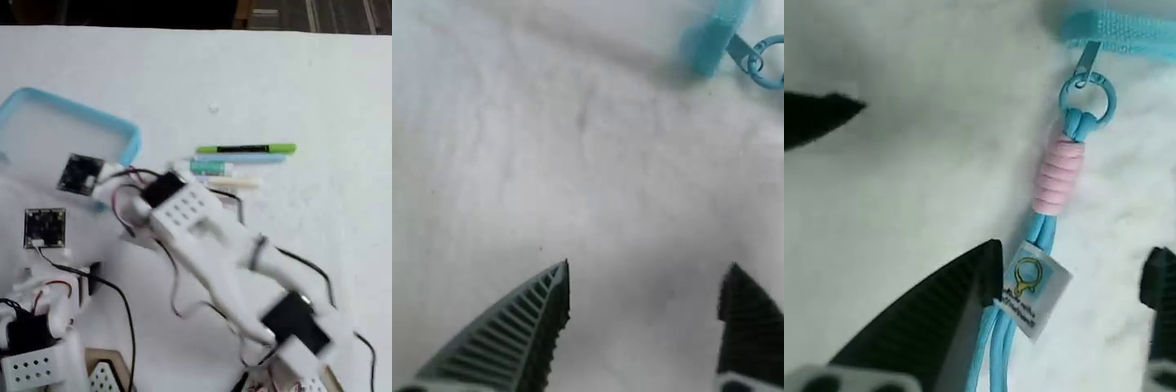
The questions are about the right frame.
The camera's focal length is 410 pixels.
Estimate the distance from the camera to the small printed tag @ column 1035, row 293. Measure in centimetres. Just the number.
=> 15.3
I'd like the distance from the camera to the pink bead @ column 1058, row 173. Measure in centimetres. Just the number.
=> 16.4
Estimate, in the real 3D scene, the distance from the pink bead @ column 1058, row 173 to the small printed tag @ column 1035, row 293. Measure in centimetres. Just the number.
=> 4.9
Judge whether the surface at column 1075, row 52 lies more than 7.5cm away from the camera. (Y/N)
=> Y
